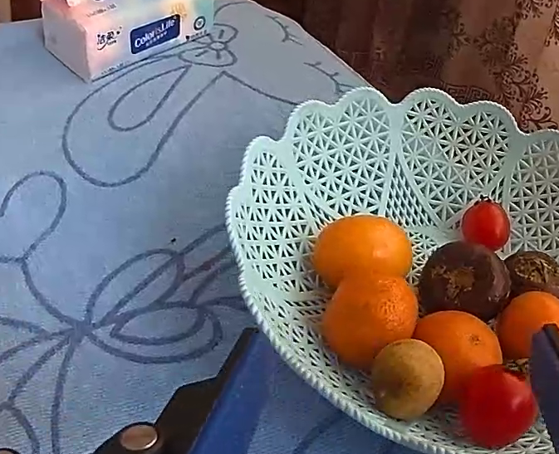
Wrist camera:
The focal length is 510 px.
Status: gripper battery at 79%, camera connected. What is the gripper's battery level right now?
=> The gripper's battery is at 79%.
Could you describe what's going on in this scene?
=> A pale green lattice basket holding orange fruits, red tomatoes and some dark and brownish round fruits sits on a blue patterned cloth. A tissue pack lies near the top left, and a brown patterned curtain hangs behind. Parts of a blue and black gripper show at the bottom and right edges.
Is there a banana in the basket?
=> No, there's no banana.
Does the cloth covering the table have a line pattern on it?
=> Yes, the blue cloth is decorated with darker curving lines.
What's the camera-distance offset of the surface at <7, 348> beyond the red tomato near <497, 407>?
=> 4.7cm
